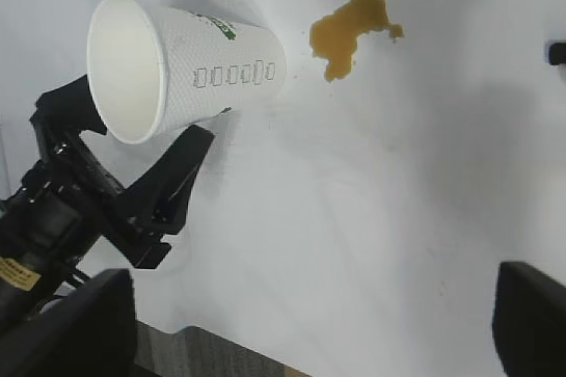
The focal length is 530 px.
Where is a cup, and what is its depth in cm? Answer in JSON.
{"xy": [168, 68], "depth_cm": 29.3}
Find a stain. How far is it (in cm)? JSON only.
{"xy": [334, 33], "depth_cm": 35.4}
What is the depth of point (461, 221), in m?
0.316
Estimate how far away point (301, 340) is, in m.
0.418
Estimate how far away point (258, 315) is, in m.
0.449
